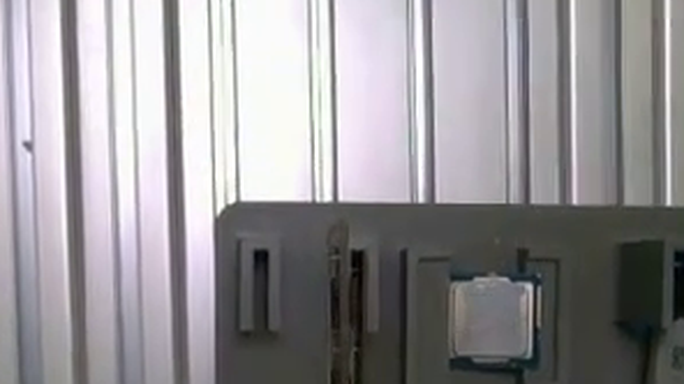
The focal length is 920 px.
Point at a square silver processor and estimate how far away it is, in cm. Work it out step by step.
Location: (493, 308)
Edges: (493, 276), (493, 366)
Size in pixels = 366 − 276 = 90 px
Actual size ≈ 3.4 cm
Depth = focal length × actual size ÷ size in pixels = 920 × 3.4 ÷ 90 = 34.8 cm
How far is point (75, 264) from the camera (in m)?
0.354
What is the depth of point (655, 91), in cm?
36.4
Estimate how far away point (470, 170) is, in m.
0.360
